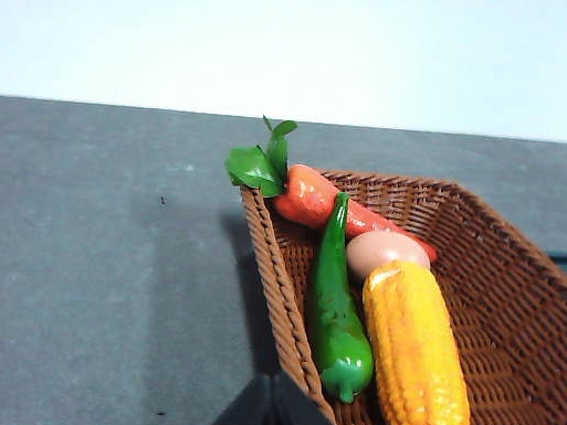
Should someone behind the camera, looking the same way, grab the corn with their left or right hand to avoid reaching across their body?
Right
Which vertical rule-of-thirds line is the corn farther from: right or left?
Left
